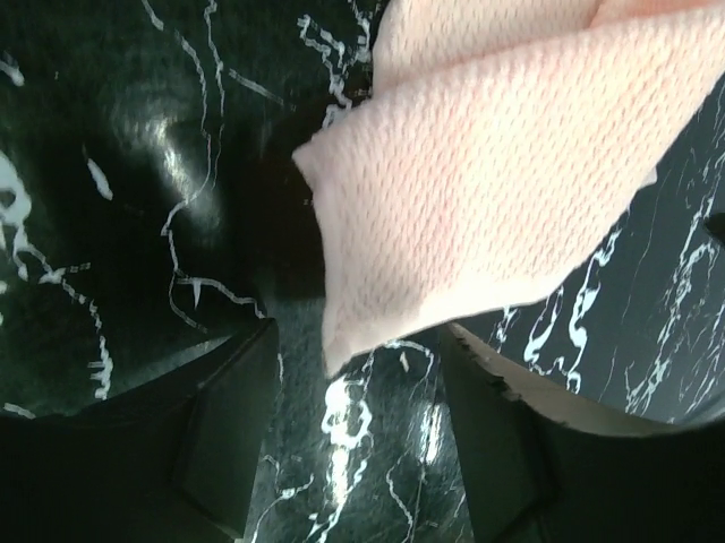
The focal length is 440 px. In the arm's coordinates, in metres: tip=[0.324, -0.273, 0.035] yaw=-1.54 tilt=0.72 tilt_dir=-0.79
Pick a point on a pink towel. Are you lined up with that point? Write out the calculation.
Pink towel: at (517, 121)
Where the gripper would land if lowered straight down: (352, 328)
Offset right in the picture ≈ 0.056 m
Offset up in the picture ≈ 0.067 m
Picture right, in the arm's axes = (cos(yaw), sin(yaw)) = (cos(-1.54), sin(-1.54)) = (0.031, -1.000)
Picture up, in the arm's axes = (-sin(yaw), cos(yaw)) = (1.000, 0.031)
Move = offset right × picture right + offset up × picture up = 0.056 × (0.031, -1.000) + 0.067 × (1.000, 0.031) = (0.069, -0.054) m
Goal = tip + move = (0.324, -0.273) + (0.069, -0.054) = (0.393, -0.327) m
Distance to move = √(0.069² + (-0.054)²) = 0.088 m
Lined up (within 0.02 m)? 0.088 ≥ 0.02, so no
